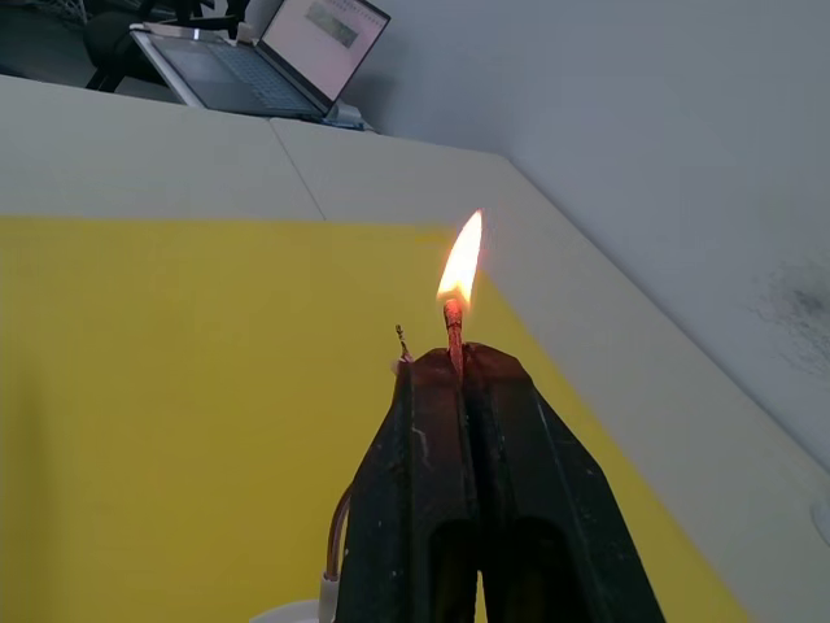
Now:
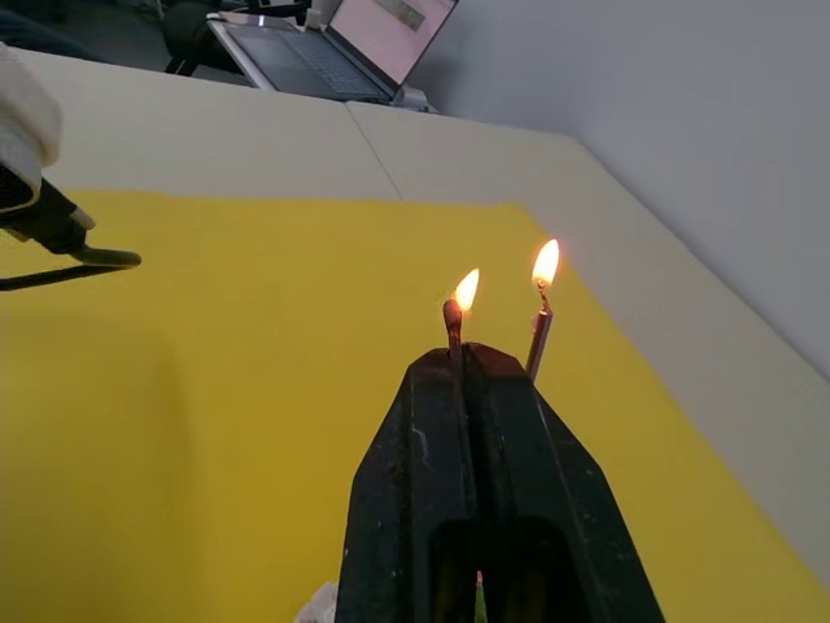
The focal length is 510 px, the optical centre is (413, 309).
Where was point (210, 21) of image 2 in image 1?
[134, 32]
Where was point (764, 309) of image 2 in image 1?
[683, 320]
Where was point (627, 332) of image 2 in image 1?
[550, 349]
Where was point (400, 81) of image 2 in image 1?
[333, 97]
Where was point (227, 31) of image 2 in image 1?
[152, 43]
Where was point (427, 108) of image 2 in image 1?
[361, 125]
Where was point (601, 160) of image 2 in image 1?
[529, 177]
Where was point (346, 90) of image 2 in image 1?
[278, 105]
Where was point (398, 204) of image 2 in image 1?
[318, 225]
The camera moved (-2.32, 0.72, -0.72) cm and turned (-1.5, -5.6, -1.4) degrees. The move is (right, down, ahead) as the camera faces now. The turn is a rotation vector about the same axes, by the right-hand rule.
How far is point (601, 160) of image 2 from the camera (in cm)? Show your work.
Same point in image 1: (529, 177)
Lens distortion: small
Without the rotation = (529, 177) rotated by (1.5, 5.6, 1.4) degrees = (587, 162)
Parallax in x = 587 - 601 = -14 px
Pixels from centre = 587 - 413 = 174 px
Depth = (focal length × move right - pixels from centre × move ahead) / parallax = (510 × (-2.32) - 174 × (-0.72)) / (-14) = (-1183.2 - (-125.28)) / (-14) = -1057.92 / (-14) = 75.6 cm
